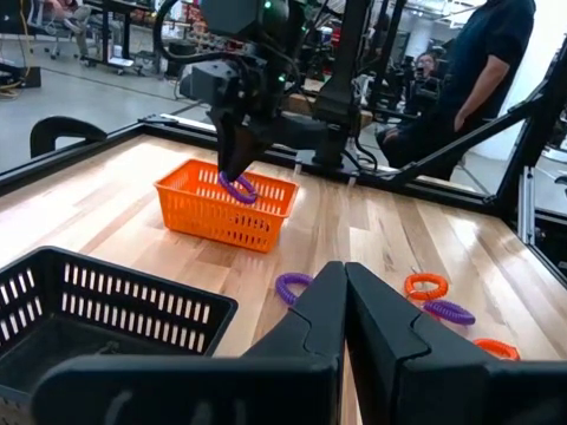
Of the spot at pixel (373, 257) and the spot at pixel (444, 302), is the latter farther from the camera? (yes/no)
no

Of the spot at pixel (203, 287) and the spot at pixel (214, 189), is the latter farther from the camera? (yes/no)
yes

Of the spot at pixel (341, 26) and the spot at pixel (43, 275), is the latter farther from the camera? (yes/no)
no

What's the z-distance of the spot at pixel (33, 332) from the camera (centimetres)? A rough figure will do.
29

